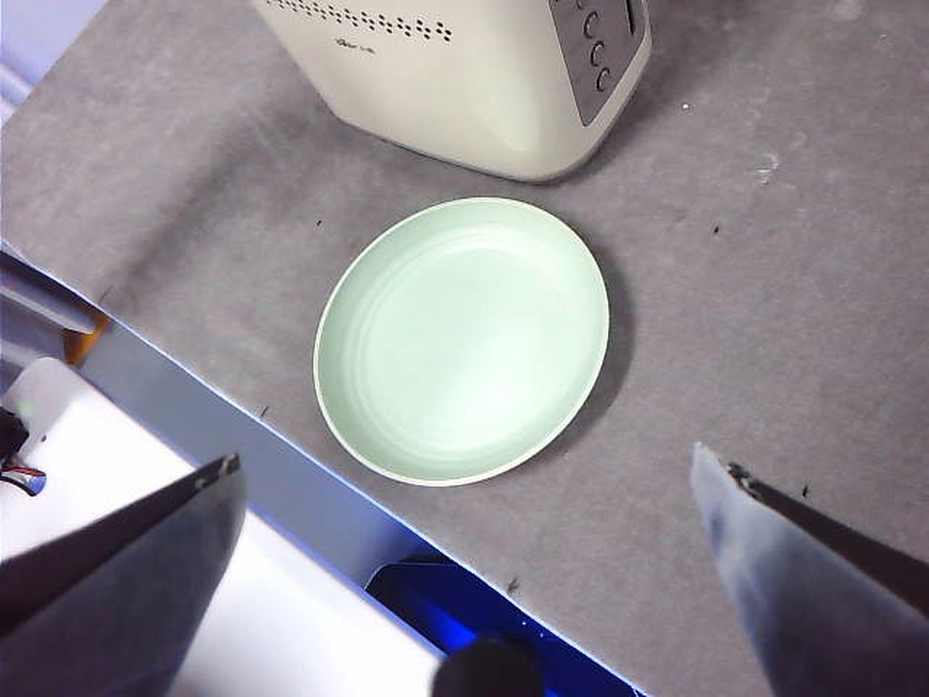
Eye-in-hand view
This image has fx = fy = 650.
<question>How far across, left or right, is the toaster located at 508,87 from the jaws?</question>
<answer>19 millimetres to the right</answer>
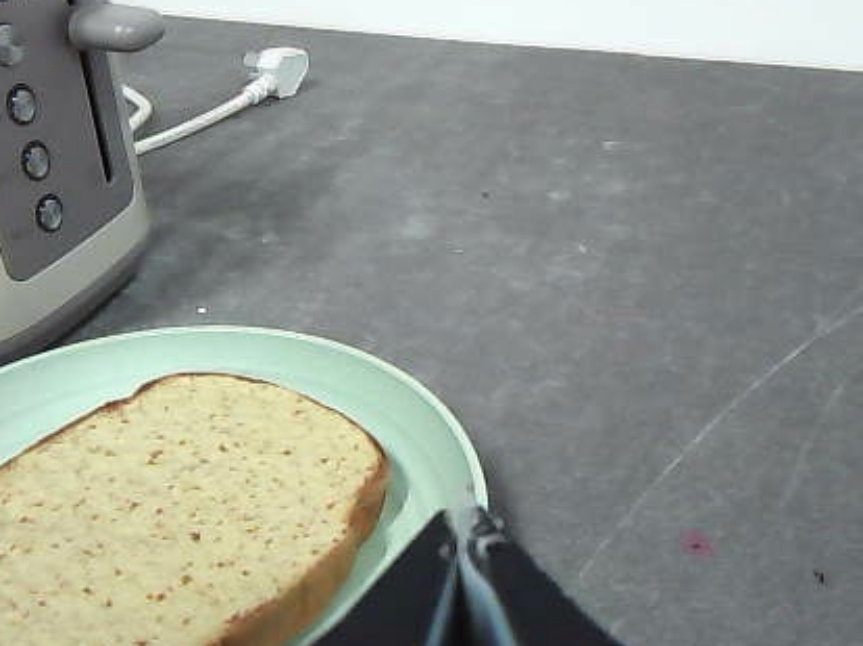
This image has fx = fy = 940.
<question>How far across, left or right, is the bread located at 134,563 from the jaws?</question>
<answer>90 millimetres to the left</answer>
